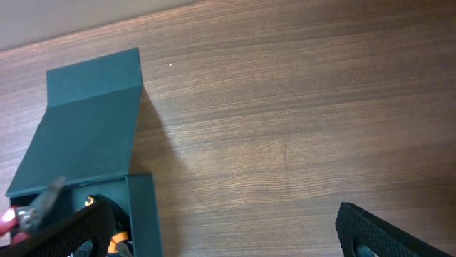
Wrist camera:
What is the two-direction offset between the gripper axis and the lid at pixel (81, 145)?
left by 23.6 centimetres, down by 11.1 centimetres
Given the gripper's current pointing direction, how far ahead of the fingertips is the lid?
25.4 centimetres
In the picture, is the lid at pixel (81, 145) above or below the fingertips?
above
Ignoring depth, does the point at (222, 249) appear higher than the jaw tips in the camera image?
no
